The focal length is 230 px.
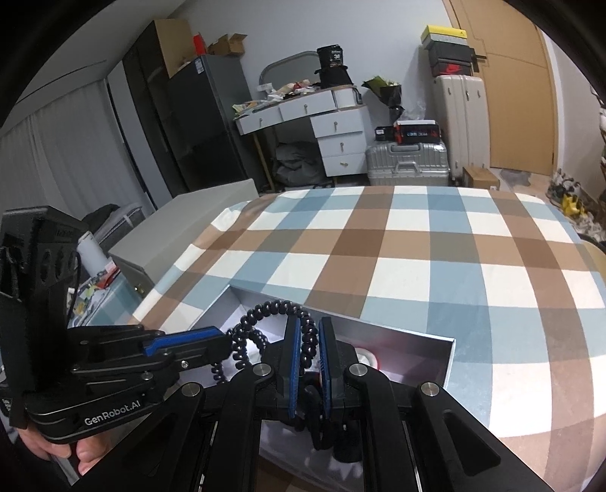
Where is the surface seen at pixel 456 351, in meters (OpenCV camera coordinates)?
(0.121, 0.073, 0.155)

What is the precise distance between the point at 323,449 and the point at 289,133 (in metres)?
2.177

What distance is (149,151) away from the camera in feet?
6.707

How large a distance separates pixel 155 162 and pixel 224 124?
1.292m

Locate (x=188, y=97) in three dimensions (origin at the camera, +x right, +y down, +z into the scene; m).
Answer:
(-1.046, -1.422, 1.423)

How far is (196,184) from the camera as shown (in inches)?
84.14

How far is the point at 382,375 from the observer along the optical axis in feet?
0.244

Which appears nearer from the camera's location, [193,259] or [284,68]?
[193,259]

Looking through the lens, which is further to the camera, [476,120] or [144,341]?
[476,120]

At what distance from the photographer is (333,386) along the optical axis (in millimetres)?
72

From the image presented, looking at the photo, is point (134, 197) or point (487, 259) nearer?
point (487, 259)

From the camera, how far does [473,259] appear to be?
0.737ft

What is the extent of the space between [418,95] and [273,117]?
1.122 m

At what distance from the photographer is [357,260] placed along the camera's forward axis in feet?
0.918

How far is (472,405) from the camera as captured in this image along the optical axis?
0.115m

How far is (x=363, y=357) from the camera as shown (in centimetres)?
14.3

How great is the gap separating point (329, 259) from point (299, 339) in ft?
0.652

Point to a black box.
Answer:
[330,57]
